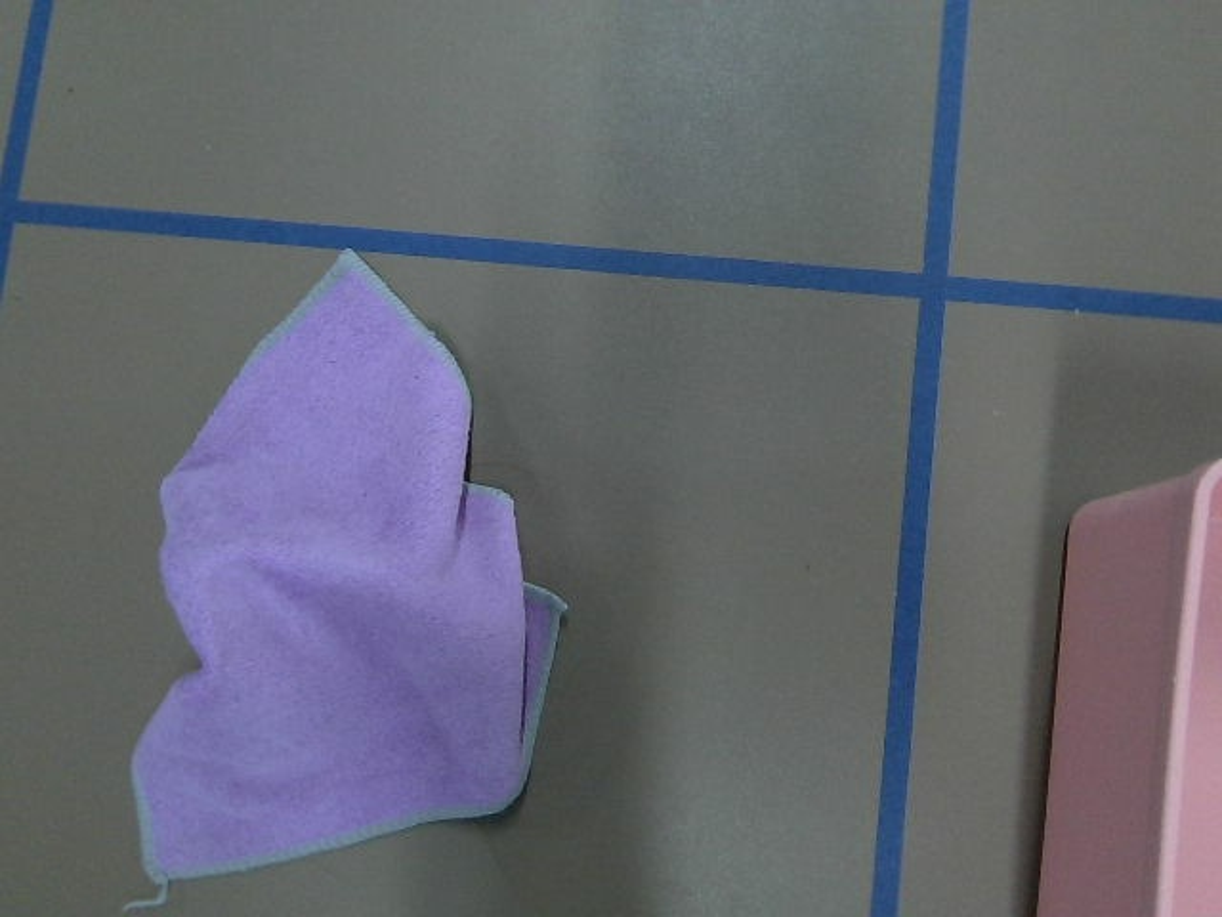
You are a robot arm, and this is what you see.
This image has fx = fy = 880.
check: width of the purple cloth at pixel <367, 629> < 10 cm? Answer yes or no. No
